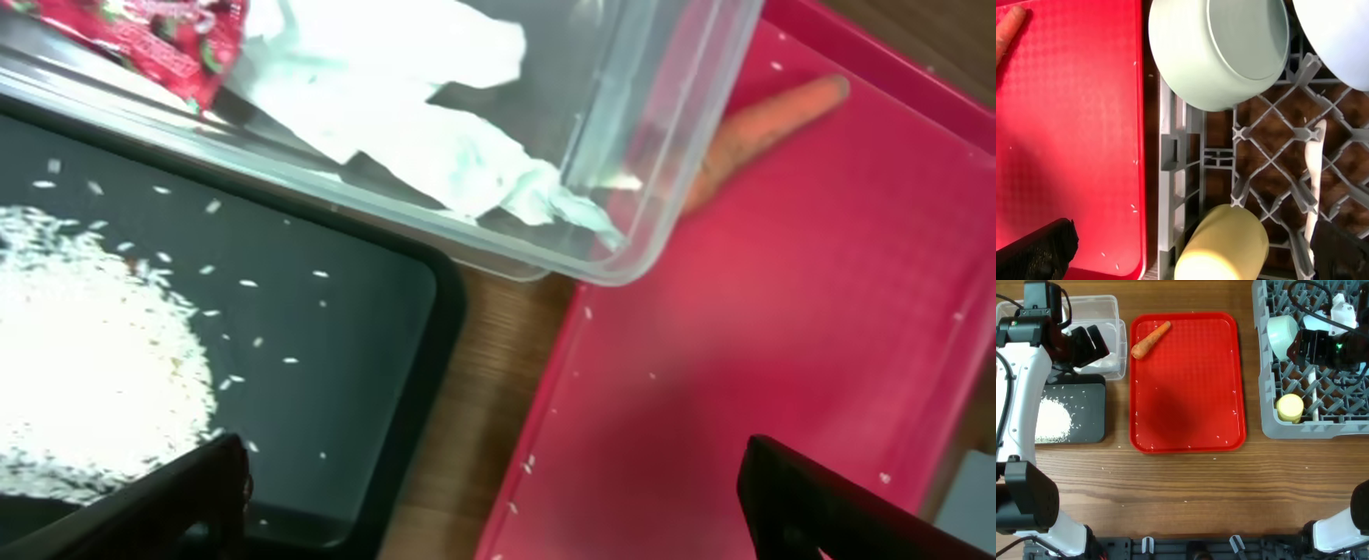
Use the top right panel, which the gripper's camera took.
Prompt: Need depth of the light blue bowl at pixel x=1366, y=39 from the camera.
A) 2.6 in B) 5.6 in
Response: B)

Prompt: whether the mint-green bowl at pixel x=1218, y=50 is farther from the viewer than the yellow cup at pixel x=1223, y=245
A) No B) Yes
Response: A)

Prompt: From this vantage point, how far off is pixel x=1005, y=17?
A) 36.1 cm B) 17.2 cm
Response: A)

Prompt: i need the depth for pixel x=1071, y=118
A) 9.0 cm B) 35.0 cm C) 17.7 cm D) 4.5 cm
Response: B)

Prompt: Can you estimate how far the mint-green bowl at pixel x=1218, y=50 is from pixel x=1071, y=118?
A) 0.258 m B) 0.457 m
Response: A)

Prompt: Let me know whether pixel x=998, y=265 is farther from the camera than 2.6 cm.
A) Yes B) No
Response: A)

